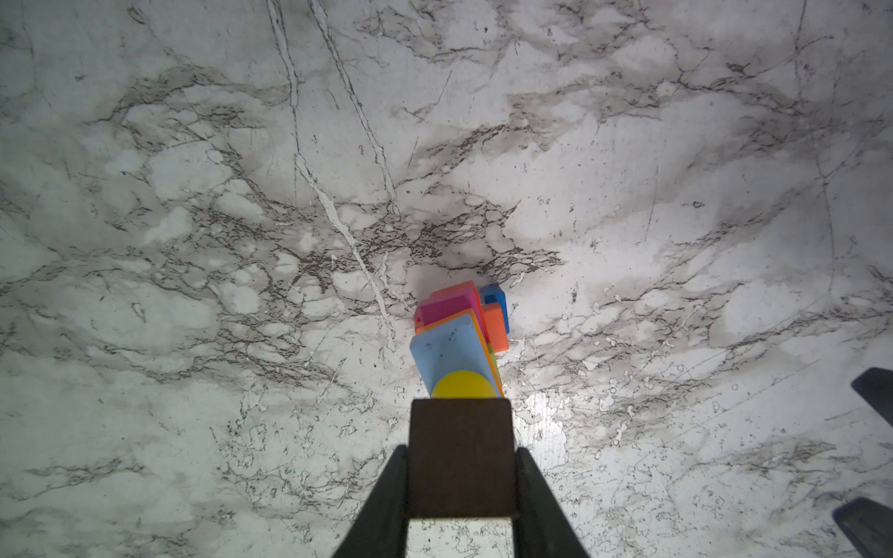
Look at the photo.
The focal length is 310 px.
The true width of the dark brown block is 1.1 inches.
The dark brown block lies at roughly 3.5 inches from the camera.
